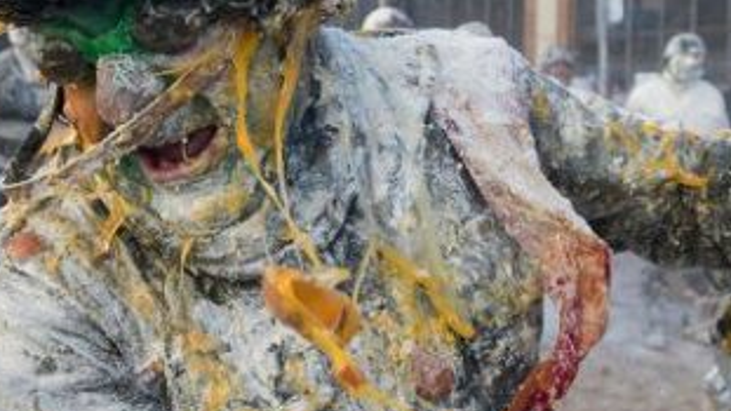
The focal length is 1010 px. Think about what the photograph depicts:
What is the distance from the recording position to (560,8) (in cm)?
1749

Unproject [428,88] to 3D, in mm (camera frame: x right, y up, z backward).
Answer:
(104, 188, -1632)

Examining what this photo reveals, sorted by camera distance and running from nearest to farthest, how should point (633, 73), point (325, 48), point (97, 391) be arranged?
point (97, 391) < point (325, 48) < point (633, 73)

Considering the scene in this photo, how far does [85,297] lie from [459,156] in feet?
1.92

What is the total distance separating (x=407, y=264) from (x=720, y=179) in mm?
586

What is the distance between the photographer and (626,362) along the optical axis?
7529 mm

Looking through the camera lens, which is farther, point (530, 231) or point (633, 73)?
point (633, 73)

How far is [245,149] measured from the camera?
139cm

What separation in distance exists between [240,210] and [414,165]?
0.28 meters

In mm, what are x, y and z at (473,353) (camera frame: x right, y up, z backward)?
(160, -218, -1474)

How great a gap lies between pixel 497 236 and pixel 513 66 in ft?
1.10

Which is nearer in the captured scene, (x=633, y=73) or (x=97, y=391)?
(x=97, y=391)

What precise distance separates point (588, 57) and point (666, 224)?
1627 centimetres

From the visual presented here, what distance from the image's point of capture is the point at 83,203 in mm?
1445

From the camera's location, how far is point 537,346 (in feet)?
5.08

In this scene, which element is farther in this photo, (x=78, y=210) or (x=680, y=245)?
(x=680, y=245)

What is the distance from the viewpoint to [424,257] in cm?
148

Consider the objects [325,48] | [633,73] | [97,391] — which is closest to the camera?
[97,391]

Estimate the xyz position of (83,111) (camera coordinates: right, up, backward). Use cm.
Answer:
(-39, 13, -146)

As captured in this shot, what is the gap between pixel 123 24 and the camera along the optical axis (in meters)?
1.36

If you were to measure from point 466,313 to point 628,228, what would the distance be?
0.45 m

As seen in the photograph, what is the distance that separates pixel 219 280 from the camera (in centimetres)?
142

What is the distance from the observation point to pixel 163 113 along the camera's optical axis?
136 centimetres
